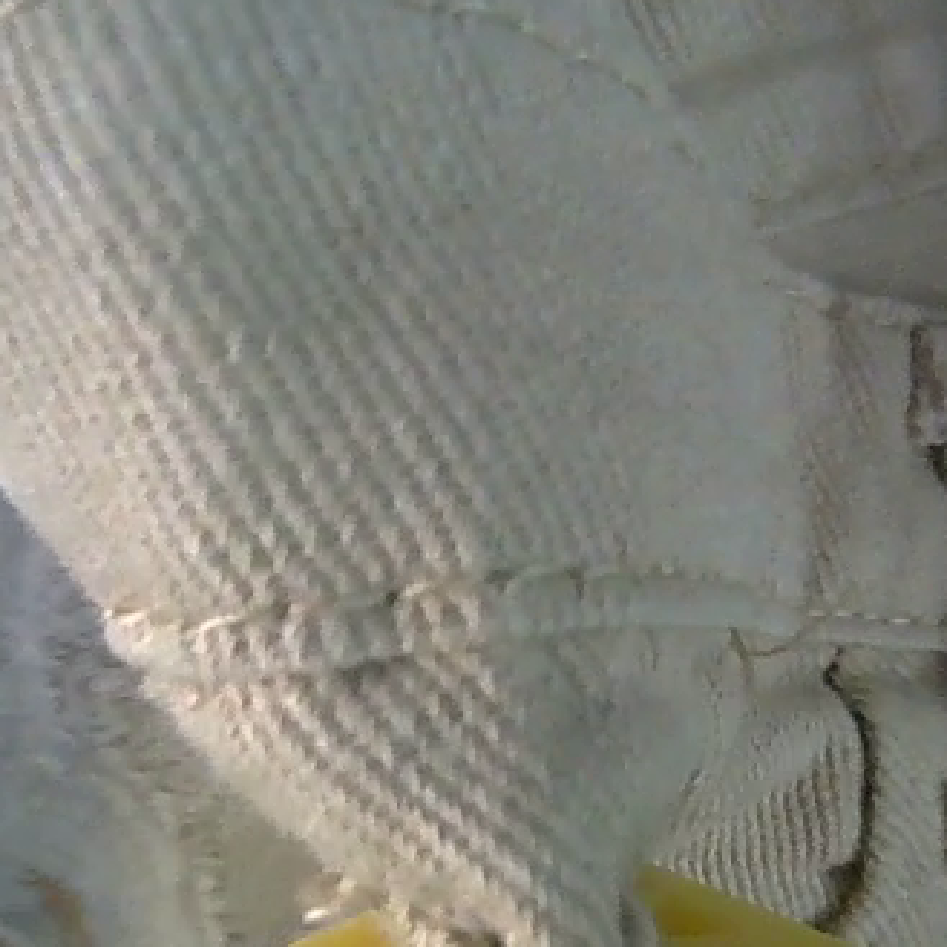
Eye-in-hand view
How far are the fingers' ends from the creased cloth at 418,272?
roughly 0.055 meters
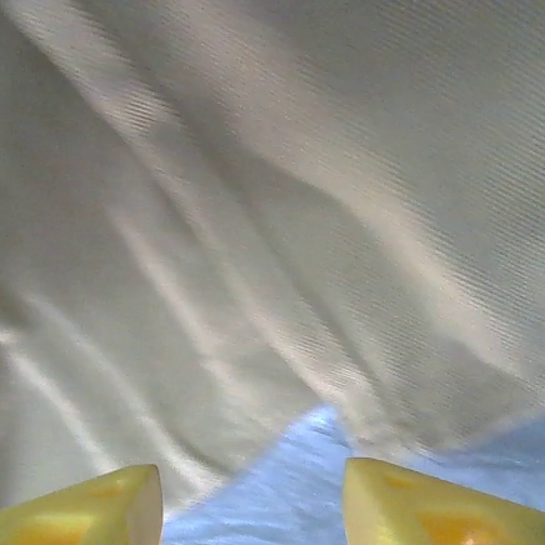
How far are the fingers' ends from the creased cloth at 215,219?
roughly 0.090 meters
